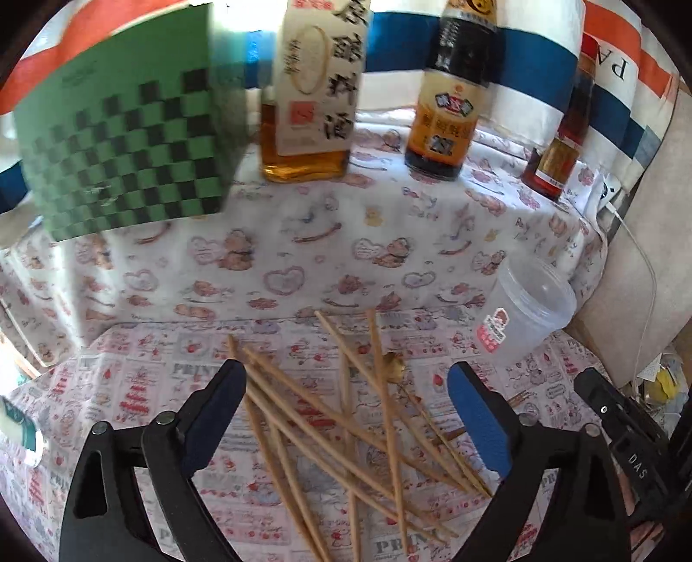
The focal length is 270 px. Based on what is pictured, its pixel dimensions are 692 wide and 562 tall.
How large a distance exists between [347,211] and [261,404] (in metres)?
0.174

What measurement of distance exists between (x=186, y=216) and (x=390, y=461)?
9.05 inches

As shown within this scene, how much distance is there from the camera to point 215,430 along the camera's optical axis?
75 millimetres

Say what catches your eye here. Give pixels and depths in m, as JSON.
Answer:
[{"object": "printed cloth", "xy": [143, 389], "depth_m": 0.193}, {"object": "small gold spoon", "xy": [395, 362], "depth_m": 0.244}]

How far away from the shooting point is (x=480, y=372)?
0.832 feet

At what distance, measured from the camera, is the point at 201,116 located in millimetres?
102

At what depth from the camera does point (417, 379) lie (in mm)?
244

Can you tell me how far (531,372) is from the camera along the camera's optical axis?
255 millimetres

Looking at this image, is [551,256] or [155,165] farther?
[551,256]

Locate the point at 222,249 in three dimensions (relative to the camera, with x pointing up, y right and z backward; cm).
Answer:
(3.0, -9.4, -18.8)

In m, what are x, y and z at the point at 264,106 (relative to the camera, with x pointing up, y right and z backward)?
(0.122, -0.054, -0.142)

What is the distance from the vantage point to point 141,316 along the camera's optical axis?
23.3cm

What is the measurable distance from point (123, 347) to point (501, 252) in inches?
17.25

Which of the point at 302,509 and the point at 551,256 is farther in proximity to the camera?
the point at 551,256

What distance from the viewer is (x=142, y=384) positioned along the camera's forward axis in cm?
19.7

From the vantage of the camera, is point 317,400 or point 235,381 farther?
point 317,400

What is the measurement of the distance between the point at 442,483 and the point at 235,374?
7.79 inches

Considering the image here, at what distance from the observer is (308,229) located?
0.198 m
